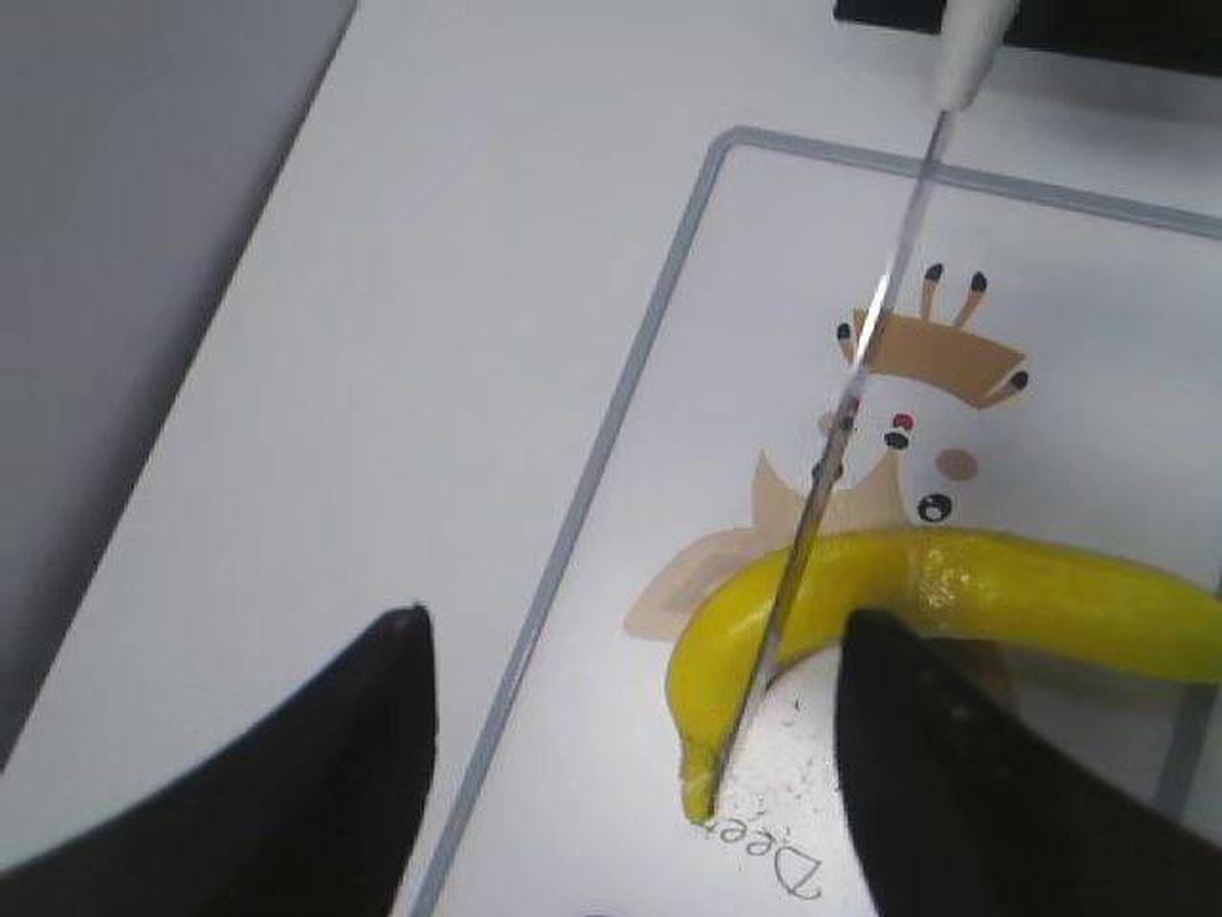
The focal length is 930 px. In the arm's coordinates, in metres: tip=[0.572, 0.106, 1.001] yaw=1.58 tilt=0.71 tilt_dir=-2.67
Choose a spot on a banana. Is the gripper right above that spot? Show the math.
Banana: pixel (965, 583)
Spot straight below the gripper: (861, 686)
Gap right in the image ≈ 0.038 m
Gap up in the image ≈ 0.032 m
Image right, in the arm's axes = (cos(yaw), sin(yaw)) = (cos(1.58), sin(1.58)) = (-0.009, 1.000)
Image up, in the arm's axes = (-sin(yaw), cos(yaw)) = (-1.000, -0.009)
Move = gap right × image right + gap up × image up = 0.038 × (-0.009, 1.000) + 0.032 × (-1.000, -0.009) = (-0.032, 0.038) m
Target = tip + move = (0.572, 0.106) + (-0.032, 0.038) = (0.540, 0.144) m
Length of the move = √((-0.032)² + 0.038²) = 0.050 m
Lined up (within 0.02 m)? 0.050 ≥ 0.02, so no
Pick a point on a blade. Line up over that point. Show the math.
Blade: pixel (913, 214)
Spot straight below the gripper: (861, 686)
Gap right in the image ≈ 0.031 m
Gap up in the image ≈ 0.176 m
Image right, in the arm's axes = (cos(yaw), sin(yaw)) = (cos(1.58), sin(1.58)) = (-0.009, 1.000)
Image up, in the arm's axes = (-sin(yaw), cos(yaw)) = (-1.000, -0.009)
Move = gap right × image right + gap up × image up = 0.031 × (-0.009, 1.000) + 0.176 × (-1.000, -0.009) = (-0.176, 0.029) m
Target = tip + move = (0.572, 0.106) + (-0.176, 0.029) = (0.396, 0.135) m
Length of the move = √((-0.176)² + 0.029²) = 0.178 m
Lined up already (within 0.02 m)? 0.178 ≥ 0.02, so no
